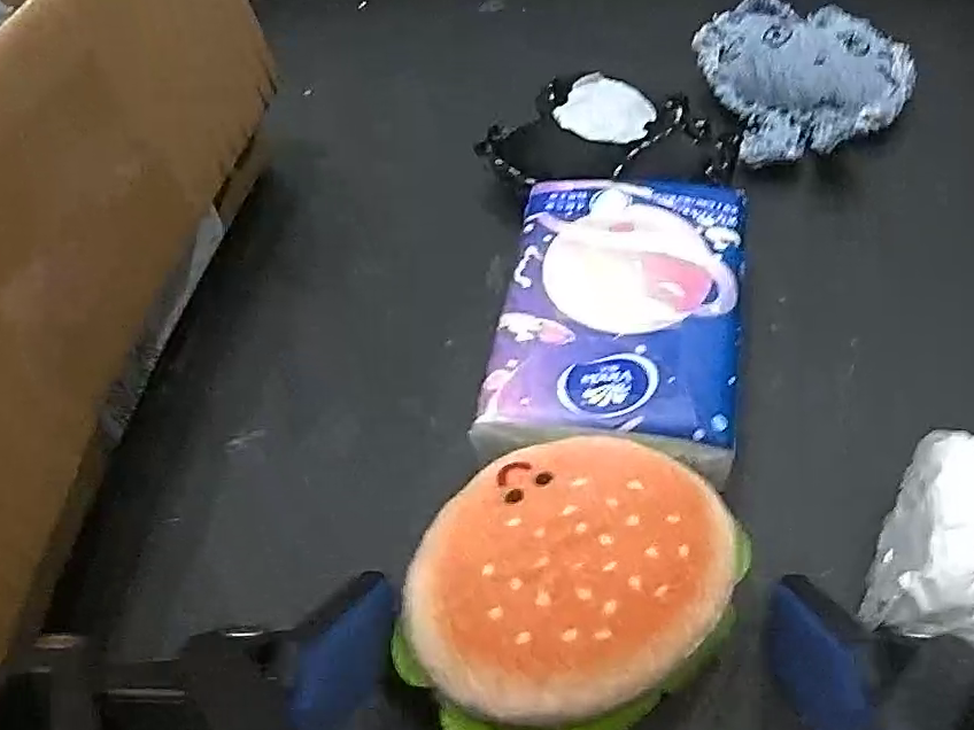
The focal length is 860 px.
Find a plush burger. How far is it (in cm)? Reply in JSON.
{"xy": [569, 585], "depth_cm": 11.7}
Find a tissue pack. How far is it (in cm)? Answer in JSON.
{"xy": [620, 327], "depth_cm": 17.3}
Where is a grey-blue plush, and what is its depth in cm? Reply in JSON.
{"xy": [804, 75], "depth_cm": 22.9}
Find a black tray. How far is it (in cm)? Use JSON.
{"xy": [902, 339], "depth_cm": 19.3}
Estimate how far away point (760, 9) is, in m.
0.246
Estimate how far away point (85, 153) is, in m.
0.153
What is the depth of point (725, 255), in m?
0.184
